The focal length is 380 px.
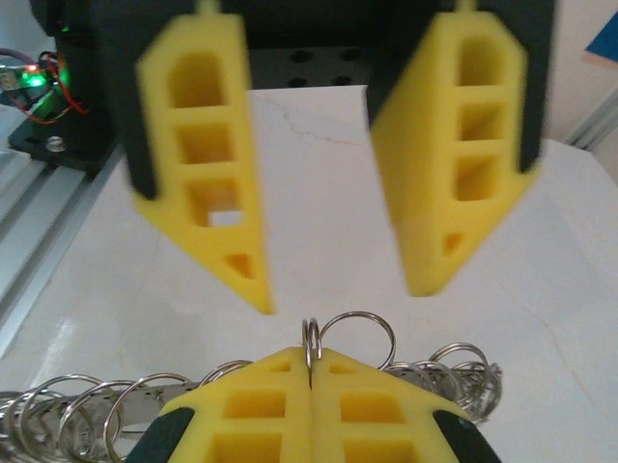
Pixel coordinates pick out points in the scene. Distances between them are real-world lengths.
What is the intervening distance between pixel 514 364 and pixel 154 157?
13.22 inches

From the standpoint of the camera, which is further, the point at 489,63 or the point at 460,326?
the point at 460,326

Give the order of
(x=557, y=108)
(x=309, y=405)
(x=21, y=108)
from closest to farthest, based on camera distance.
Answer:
(x=309, y=405) < (x=21, y=108) < (x=557, y=108)

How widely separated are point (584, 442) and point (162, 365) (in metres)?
0.31

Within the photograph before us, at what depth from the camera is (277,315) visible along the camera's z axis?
0.904ft

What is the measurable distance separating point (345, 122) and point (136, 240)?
30.8 cm

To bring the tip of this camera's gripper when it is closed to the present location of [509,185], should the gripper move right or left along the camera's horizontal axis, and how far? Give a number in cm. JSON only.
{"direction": "right", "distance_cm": 4.4}

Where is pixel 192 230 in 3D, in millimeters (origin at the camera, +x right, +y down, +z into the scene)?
(-24, 0, 78)

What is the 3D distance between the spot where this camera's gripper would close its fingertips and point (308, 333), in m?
0.008

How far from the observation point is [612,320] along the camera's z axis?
0.39 meters

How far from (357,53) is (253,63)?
0.03 meters

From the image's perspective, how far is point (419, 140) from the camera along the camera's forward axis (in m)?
0.09

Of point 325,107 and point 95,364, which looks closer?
point 95,364

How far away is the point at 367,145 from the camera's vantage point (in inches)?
18.39

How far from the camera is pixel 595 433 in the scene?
0.29 meters

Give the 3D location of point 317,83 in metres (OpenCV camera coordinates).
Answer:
(0.004, -0.052, 0.133)

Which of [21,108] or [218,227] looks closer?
[218,227]

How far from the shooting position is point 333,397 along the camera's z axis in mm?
68

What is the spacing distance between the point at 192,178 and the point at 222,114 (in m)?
0.01

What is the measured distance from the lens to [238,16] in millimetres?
71

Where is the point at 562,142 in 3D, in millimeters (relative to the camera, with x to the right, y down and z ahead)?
(508, -178, 747)

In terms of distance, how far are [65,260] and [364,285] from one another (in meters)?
0.22

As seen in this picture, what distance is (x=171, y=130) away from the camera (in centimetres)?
7.3

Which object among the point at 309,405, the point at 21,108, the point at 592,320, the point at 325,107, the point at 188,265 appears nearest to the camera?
the point at 309,405

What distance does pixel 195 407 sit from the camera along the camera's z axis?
2.53 inches

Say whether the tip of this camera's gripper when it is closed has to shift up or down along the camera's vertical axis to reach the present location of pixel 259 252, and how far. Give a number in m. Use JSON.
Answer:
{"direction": "up", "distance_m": 0.029}

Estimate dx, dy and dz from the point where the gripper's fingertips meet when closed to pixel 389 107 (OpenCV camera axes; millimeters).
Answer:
(23, -70, 17)
